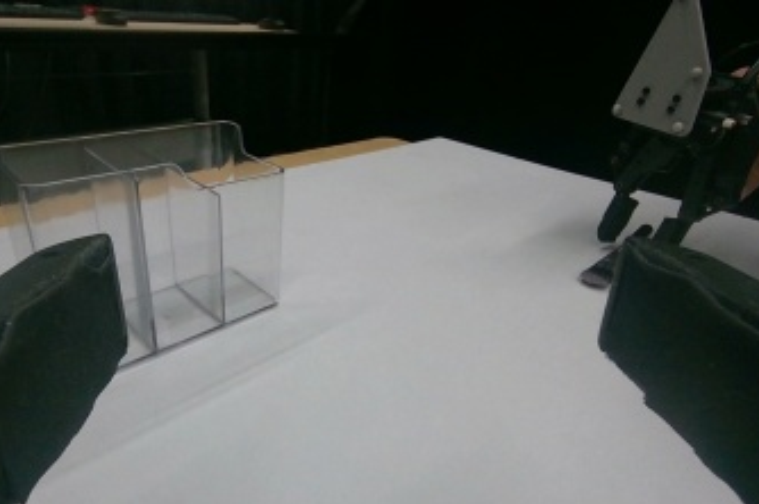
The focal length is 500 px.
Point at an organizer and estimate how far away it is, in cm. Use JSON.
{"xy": [164, 187], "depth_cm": 21.9}
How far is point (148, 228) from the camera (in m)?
0.223
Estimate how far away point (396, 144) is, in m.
0.767
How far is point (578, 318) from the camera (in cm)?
31.9
